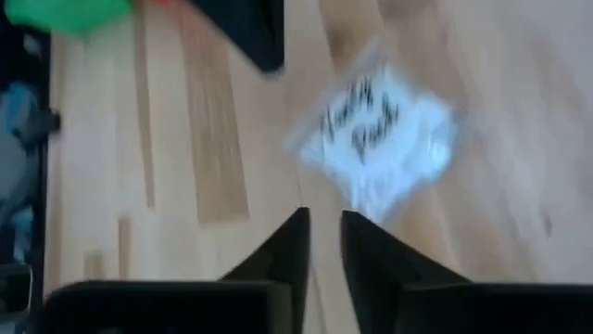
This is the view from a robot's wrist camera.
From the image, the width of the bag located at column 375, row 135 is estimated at 9.6 cm.
